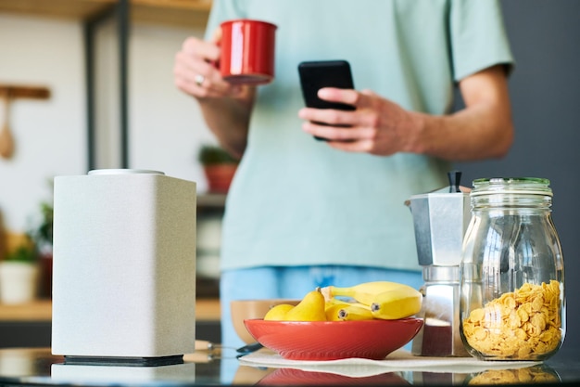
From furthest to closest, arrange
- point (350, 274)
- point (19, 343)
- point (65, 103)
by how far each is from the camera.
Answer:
point (65, 103)
point (19, 343)
point (350, 274)

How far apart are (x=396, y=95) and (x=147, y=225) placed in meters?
0.81

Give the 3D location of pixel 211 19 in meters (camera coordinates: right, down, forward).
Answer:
(-0.16, -0.35, 1.81)

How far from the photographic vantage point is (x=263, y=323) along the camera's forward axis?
0.90m

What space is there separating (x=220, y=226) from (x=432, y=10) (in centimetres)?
171

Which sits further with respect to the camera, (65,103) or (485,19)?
(65,103)

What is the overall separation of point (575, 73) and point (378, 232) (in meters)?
1.62

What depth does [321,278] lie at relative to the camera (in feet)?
4.99

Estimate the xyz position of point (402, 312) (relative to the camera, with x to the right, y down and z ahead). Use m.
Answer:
(0.12, 0.12, 0.93)

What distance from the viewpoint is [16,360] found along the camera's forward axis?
97 cm

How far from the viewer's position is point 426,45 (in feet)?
5.32

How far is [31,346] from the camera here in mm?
2715

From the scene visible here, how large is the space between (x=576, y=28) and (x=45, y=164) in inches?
73.7

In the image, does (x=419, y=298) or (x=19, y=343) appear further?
(x=19, y=343)

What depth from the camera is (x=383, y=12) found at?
161 centimetres

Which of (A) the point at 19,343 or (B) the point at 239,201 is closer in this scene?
(B) the point at 239,201

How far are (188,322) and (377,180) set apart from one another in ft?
2.25

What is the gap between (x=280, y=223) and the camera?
1589 mm

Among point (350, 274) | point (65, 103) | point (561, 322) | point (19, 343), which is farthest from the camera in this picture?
point (65, 103)

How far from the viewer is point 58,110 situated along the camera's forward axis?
3.27m

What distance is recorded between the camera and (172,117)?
3365mm

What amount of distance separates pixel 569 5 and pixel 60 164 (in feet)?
5.97

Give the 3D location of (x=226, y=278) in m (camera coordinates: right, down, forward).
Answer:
(-0.11, 0.15, 1.64)
